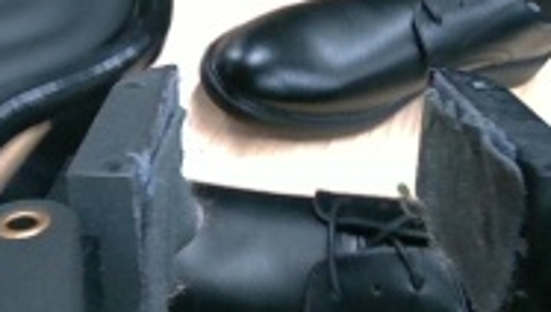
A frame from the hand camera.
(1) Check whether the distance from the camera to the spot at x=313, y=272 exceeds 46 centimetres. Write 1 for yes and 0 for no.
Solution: 0
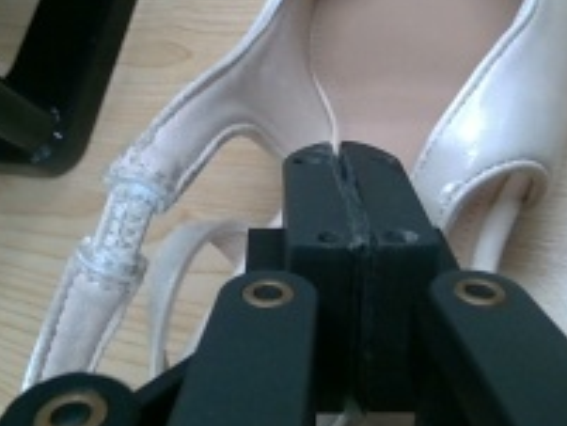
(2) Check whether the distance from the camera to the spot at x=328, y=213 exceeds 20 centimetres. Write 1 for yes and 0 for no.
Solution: 0
